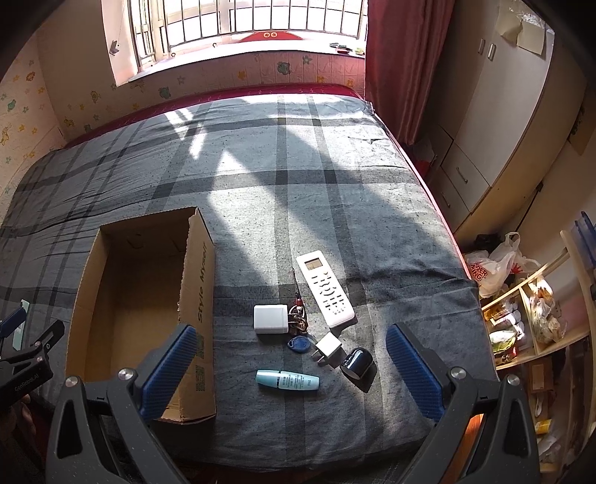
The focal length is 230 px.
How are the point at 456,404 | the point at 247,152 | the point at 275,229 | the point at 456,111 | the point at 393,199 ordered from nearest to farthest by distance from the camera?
the point at 456,404 → the point at 275,229 → the point at 393,199 → the point at 247,152 → the point at 456,111

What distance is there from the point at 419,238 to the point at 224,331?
403 millimetres

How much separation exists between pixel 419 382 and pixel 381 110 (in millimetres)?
1295

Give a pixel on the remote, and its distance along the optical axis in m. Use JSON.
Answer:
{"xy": [325, 293], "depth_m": 0.355}

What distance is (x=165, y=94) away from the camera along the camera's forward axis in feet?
3.03

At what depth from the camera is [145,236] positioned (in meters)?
0.35

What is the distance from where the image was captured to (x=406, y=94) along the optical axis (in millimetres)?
843

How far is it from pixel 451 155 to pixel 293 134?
926 mm

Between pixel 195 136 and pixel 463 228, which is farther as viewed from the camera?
pixel 463 228

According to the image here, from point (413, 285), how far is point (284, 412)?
29.6 centimetres

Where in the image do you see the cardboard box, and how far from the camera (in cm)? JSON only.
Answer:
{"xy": [141, 312], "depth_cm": 34.1}

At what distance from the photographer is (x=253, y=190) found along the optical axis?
495 millimetres

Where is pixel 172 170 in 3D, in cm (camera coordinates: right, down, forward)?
(-33.8, -24.7, 54.5)

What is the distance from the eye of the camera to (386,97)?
91.5cm

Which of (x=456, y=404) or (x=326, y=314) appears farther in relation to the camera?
(x=326, y=314)

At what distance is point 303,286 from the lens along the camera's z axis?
1.238 ft

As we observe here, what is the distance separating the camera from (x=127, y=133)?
26.91 inches

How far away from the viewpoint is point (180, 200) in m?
0.48

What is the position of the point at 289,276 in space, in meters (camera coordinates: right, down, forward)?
(-0.007, 0.030, 0.385)
